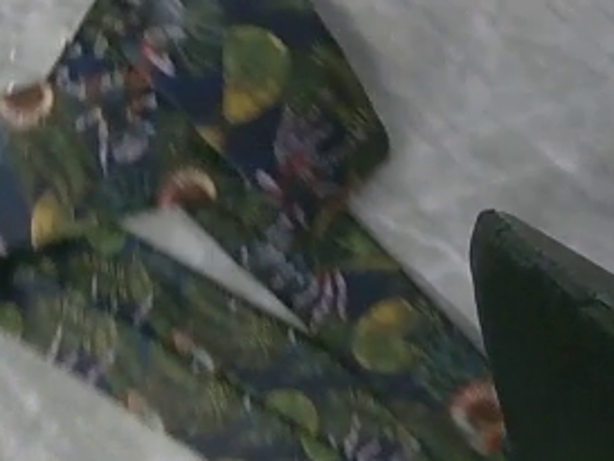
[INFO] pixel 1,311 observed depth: 282 mm
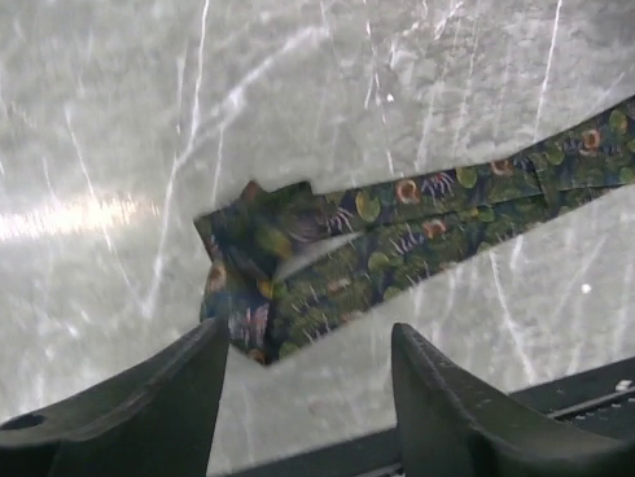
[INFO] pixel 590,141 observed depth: 456 mm
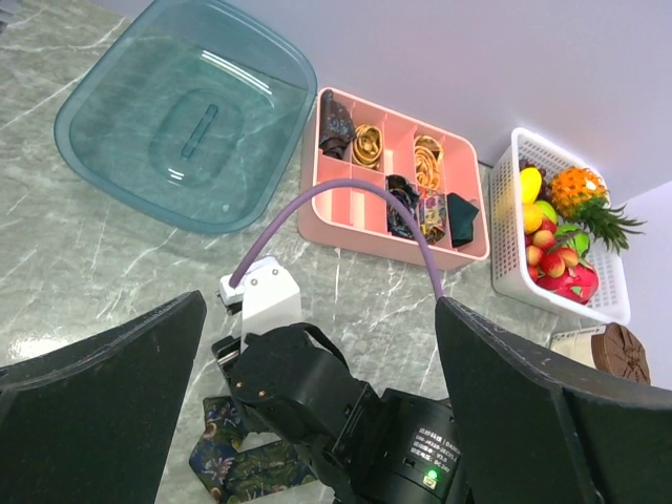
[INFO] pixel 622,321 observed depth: 717 mm
